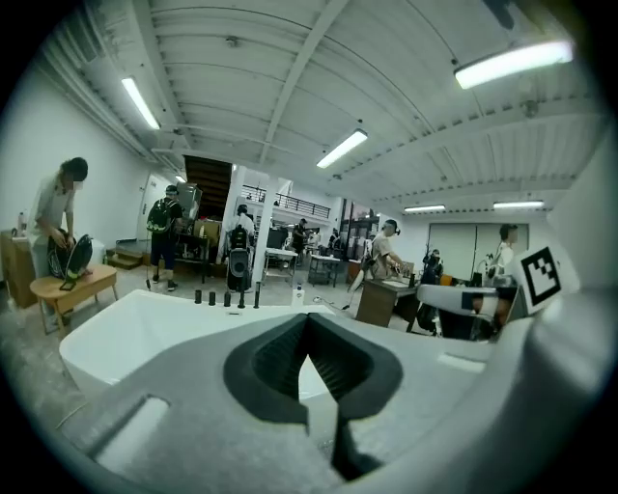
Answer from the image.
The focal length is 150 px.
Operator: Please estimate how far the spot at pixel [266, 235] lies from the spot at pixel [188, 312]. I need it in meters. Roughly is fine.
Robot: ~2.5 metres
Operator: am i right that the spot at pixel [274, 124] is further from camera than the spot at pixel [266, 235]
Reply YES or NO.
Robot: NO
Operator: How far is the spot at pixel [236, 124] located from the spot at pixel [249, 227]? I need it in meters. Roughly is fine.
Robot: 1.8 metres or so.
